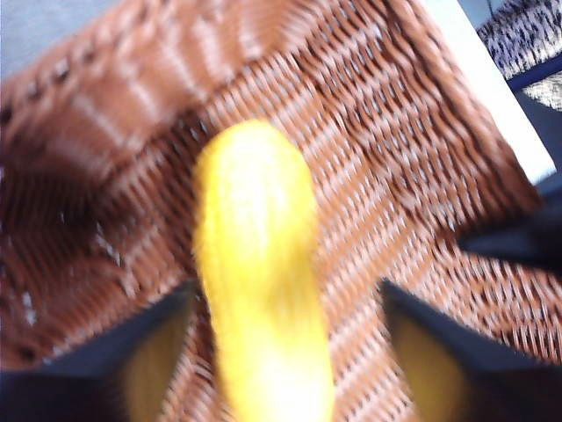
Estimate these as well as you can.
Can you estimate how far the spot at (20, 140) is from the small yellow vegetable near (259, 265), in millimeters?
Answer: about 128mm
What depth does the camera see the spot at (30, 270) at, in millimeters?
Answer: about 206mm
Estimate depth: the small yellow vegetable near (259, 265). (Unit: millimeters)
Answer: about 179mm
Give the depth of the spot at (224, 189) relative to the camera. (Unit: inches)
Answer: about 7.1in
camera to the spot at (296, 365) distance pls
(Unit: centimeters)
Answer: about 17.9cm
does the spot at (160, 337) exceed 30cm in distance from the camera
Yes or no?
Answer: no
